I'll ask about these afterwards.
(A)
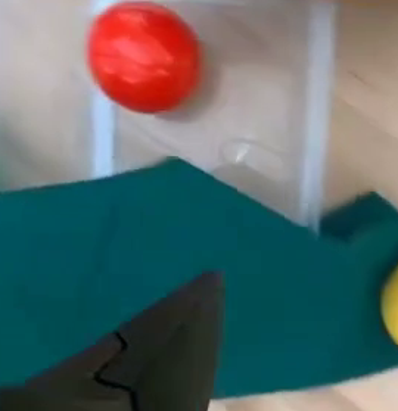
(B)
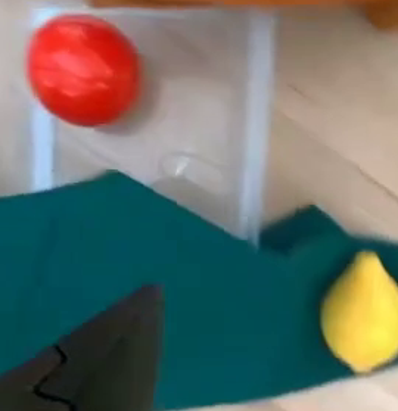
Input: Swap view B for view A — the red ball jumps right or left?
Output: Right
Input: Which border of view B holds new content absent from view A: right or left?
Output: Right
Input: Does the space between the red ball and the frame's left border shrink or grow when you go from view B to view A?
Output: Grow
